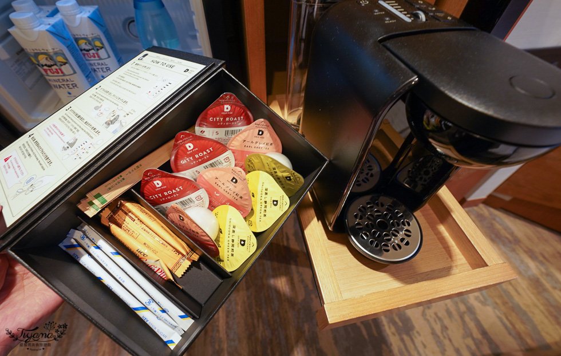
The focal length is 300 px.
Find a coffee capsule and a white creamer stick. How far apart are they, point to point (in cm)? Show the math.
Coffee capsule: at (171, 190), depth ≈ 30.1 cm
White creamer stick: at (120, 291), depth ≈ 27.7 cm
Difference in the image plane ≈ 9.9 cm
Depth difference = 30.1 − 27.7 = 2.4 cm
Distance = √(difference in the image plane² + depth difference²) = √(9.9² + 2.4²) = 10.2 cm
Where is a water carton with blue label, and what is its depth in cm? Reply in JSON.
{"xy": [52, 54], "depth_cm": 36.5}
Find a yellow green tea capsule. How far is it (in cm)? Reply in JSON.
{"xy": [233, 238], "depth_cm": 29.4}
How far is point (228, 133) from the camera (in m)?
0.354
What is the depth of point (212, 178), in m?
0.311
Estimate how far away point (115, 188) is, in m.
0.284
